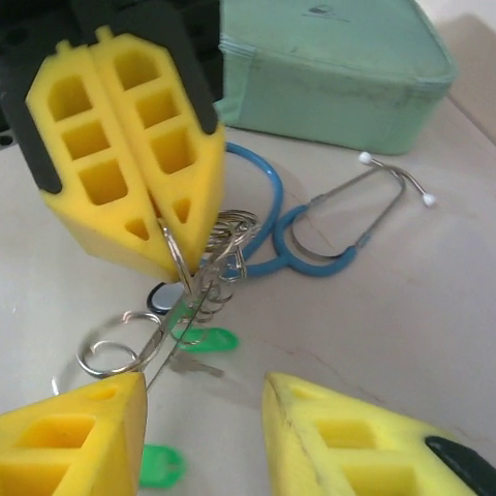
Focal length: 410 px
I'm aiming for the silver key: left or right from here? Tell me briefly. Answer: Looks like left.
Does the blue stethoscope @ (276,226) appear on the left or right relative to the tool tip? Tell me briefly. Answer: Right, I think.
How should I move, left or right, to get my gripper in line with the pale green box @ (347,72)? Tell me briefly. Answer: Right for the pale green box.
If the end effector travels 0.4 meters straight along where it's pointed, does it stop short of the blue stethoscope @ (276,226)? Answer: no
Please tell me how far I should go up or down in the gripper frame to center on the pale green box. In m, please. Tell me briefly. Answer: Looks like 0.049 meters up.
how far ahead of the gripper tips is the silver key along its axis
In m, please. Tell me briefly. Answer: The silver key: 0.134 meters.
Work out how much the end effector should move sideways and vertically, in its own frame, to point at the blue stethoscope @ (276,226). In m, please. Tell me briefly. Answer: Move the gripper 0.061 meters right and 0.066 meters down.
